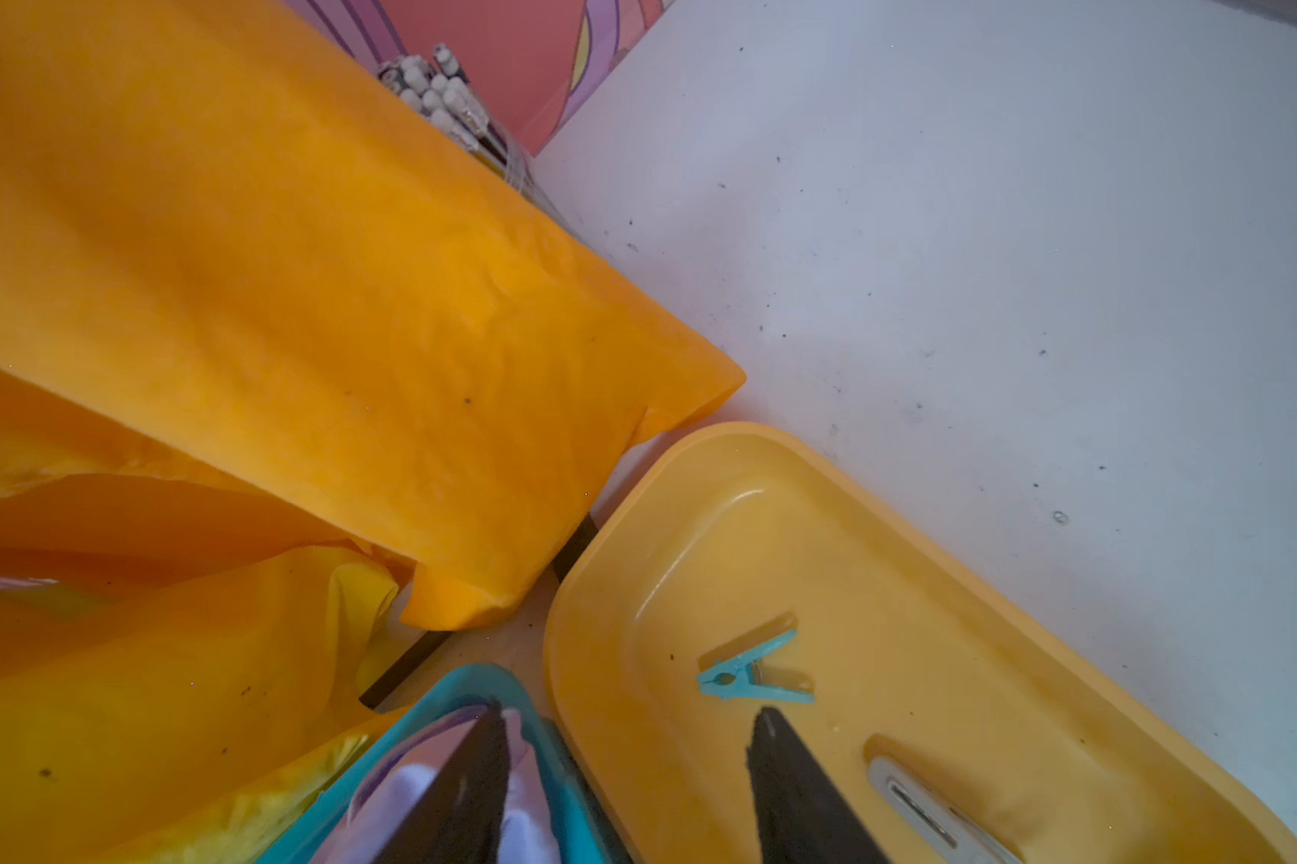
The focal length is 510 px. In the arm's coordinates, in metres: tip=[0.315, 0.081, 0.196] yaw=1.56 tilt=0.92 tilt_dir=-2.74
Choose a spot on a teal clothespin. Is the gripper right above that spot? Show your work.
Teal clothespin: at (753, 673)
Going straight down, the gripper lands at: (810, 683)
Error right in the picture ≈ -0.027 m
Error up in the picture ≈ 0.004 m
Picture right, in the arm's axes = (cos(yaw), sin(yaw)) = (cos(1.56), sin(1.56)) = (0.011, 1.000)
Picture up, in the arm's axes = (-sin(yaw), cos(yaw)) = (-1.000, 0.011)
Move = error right × picture right + error up × picture up = -0.027 × (0.011, 1.000) + 0.004 × (-1.000, 0.011) = (-0.004, -0.027) m
Goal = tip + move = (0.315, 0.081) + (-0.004, -0.027) = (0.311, 0.054) m
Distance to move = √((-0.004)² + (-0.027)²) = 0.027 m
Lined up (within 0.02 m)? 0.027 ≥ 0.02, so no
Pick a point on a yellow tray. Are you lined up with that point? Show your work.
Yellow tray: at (991, 703)
Going straight down, the gripper lands at: (810, 683)
Error right in the picture ≈ 0.073 m
Error up in the picture ≈ -0.004 m
Picture right, in the arm's axes = (cos(yaw), sin(yaw)) = (cos(1.56), sin(1.56)) = (0.011, 1.000)
Picture up, in the arm's axes = (-sin(yaw), cos(yaw)) = (-1.000, 0.011)
Move = error right × picture right + error up × picture up = 0.073 × (0.011, 1.000) + (-0.004) × (-1.000, 0.011) = (0.005, 0.073) m
Goal = tip + move = (0.315, 0.081) + (0.005, 0.073) = (0.320, 0.154) m
Distance to move = √(0.005² + 0.073²) = 0.073 m
Lined up (within 0.02 m)? 0.073 ≥ 0.02, so no
